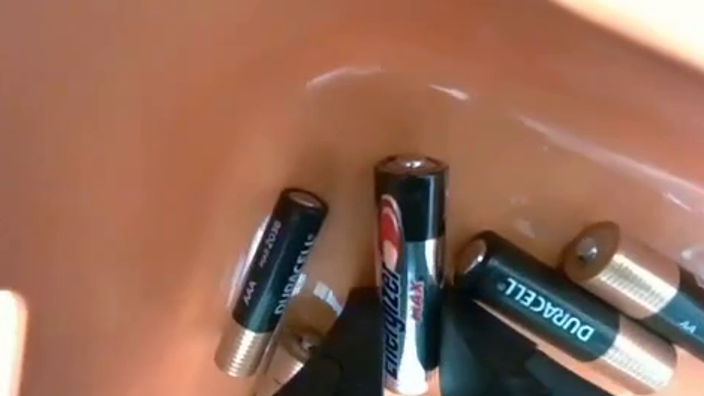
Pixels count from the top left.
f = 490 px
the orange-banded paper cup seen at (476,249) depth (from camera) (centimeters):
not in view
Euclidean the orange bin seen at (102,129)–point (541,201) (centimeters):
8.3
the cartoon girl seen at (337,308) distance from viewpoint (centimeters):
no cartoon girl in this image
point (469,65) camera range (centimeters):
8.6
